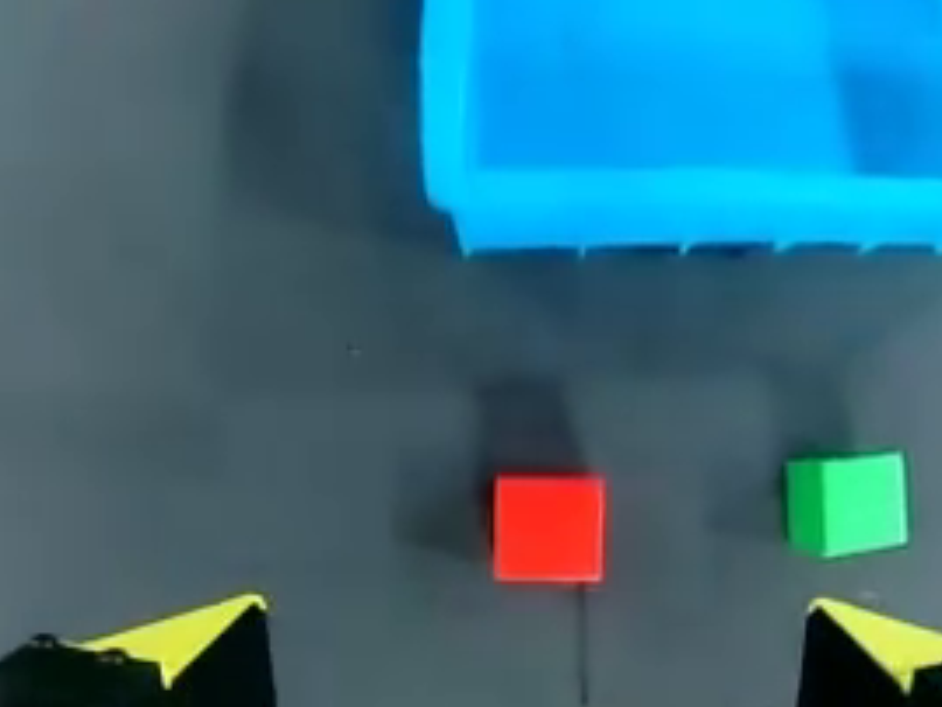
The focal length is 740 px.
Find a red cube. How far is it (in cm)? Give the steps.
Pixel: (544, 516)
Endpoints: (495, 530), (604, 530)
Size in the image = 604 − 495 = 109 px
Physical size ≈ 3.0 cm
Distance = focal length × physical size / size in the image = 740 × 3.0 / 109 = 20.4 cm
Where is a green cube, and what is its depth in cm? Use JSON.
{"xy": [845, 502], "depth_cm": 20.5}
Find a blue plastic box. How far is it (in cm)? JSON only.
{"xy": [737, 8], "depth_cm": 25.6}
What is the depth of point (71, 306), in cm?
22.8
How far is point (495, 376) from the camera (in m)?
0.234
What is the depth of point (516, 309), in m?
0.238
